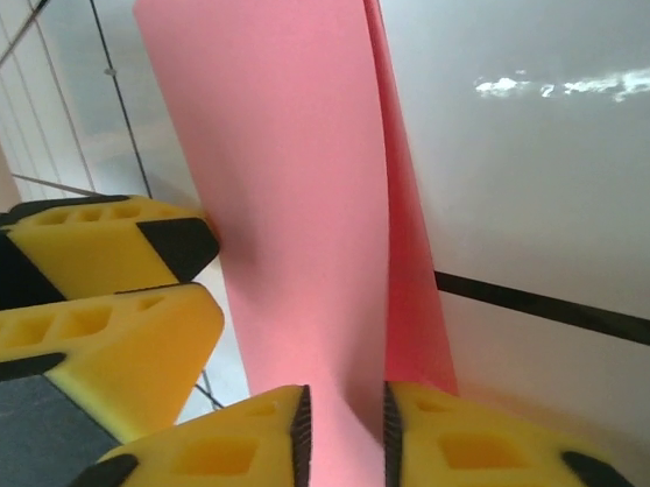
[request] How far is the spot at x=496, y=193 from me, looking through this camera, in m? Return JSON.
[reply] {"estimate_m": 0.071}
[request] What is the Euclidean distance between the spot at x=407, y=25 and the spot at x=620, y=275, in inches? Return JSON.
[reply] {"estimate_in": 1.9}
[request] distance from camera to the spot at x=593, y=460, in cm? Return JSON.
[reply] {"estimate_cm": 6.0}
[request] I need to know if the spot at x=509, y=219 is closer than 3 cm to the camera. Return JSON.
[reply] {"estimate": false}
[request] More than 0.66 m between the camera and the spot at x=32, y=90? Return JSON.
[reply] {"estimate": false}
